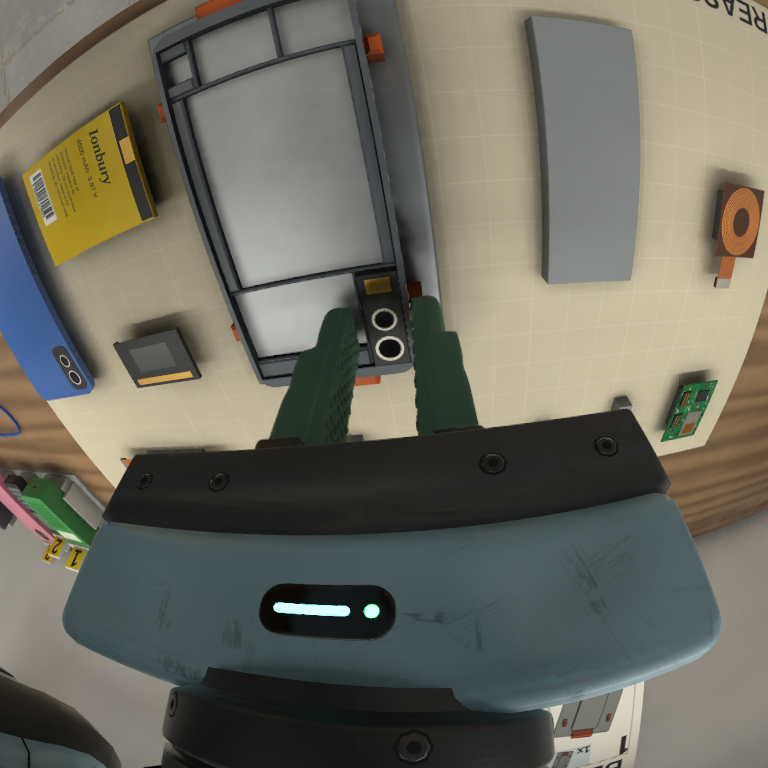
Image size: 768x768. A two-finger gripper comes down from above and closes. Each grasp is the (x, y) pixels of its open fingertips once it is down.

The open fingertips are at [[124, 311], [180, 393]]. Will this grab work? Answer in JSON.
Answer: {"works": true}

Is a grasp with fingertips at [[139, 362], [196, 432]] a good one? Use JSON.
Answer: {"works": false, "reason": "finger_hits_object"}

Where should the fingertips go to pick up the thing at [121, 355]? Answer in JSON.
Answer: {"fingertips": [[141, 311], [181, 387]]}

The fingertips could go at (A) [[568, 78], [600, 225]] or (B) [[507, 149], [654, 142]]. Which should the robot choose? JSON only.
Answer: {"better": "B", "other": "too_narrow"}

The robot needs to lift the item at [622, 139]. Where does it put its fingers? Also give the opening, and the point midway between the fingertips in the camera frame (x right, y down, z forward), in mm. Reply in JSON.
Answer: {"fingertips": [[514, 152], [650, 159]], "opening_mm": 69, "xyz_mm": [88, -99, 124]}

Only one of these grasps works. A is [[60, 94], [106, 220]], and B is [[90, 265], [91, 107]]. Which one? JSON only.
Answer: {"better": "B", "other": "finger_hits_object"}

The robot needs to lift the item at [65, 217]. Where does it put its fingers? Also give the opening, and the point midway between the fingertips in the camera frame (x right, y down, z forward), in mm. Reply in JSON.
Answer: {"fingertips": [[73, 119], [117, 255]], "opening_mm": 82, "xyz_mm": [-149, -100, 132]}

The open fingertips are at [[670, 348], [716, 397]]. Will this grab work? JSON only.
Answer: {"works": false, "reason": "slips"}

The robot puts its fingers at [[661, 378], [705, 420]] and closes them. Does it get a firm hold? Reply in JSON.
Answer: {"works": true}

